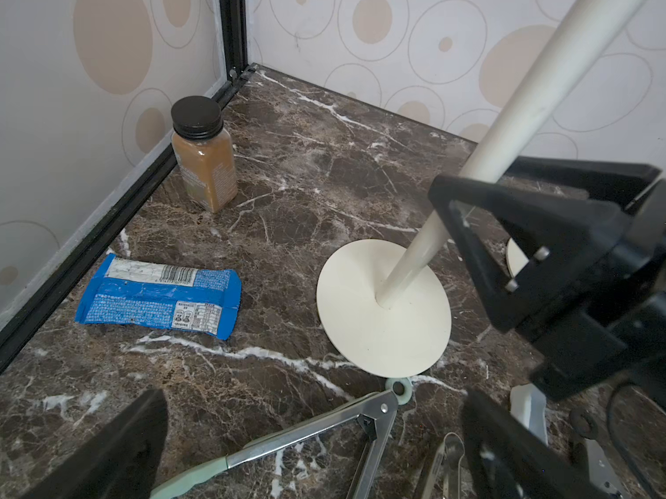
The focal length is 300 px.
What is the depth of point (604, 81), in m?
0.40
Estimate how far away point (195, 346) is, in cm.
26.1
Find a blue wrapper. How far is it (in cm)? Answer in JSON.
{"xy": [153, 295], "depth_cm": 26.6}
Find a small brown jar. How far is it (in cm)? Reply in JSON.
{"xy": [200, 137], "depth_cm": 25.9}
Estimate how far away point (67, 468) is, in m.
0.07
